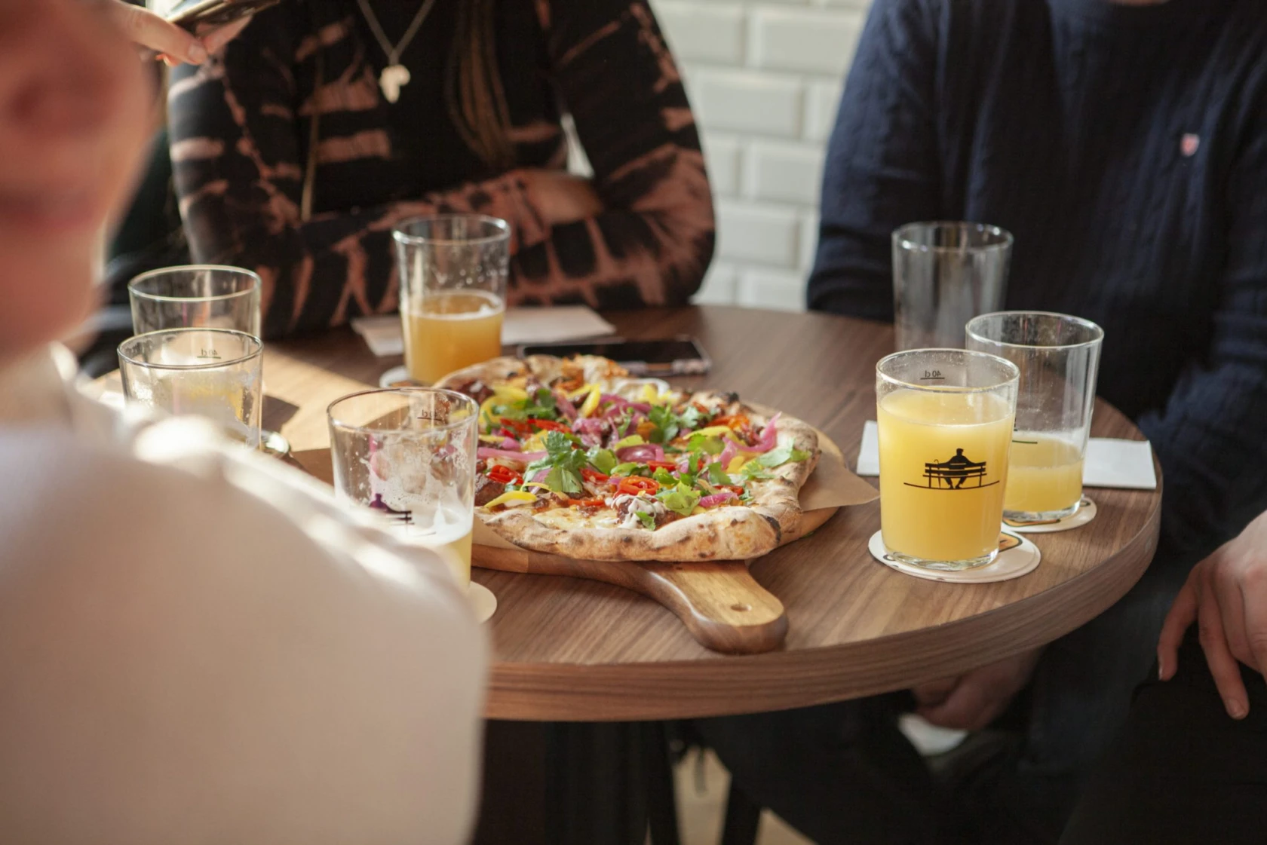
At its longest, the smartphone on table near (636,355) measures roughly 13.6 cm.
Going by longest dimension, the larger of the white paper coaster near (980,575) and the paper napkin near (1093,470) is the paper napkin.
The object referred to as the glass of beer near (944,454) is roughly 11.8 cm long.
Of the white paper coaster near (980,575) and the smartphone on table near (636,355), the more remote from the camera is the smartphone on table.
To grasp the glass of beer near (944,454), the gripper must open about 6.7 cm.
